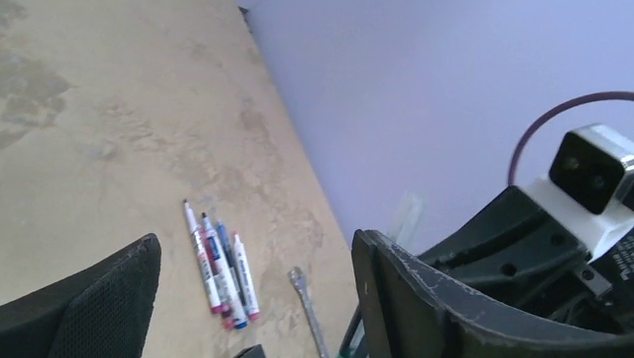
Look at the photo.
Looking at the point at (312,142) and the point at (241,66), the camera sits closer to the point at (241,66).
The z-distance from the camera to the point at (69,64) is 0.422 metres.
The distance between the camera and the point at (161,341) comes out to 0.385 metres.
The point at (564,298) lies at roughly 0.254 metres from the camera.
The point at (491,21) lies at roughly 0.744 metres from the camera.
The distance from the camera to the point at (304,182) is 0.781 metres.
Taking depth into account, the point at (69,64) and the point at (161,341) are 0.299 metres apart.
